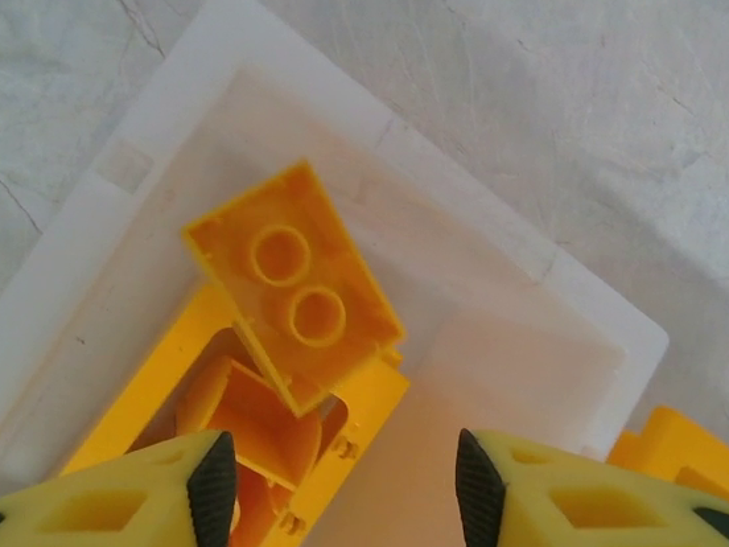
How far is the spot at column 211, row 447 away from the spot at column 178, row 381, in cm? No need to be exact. 5
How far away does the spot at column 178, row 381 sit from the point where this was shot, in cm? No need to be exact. 13
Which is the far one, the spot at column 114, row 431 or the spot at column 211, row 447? spot at column 114, row 431
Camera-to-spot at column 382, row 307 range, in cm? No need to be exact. 13
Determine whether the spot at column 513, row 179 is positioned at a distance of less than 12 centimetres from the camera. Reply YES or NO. NO.
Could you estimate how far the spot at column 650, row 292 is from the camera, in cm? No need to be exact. 22
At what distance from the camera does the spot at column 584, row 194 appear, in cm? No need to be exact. 20
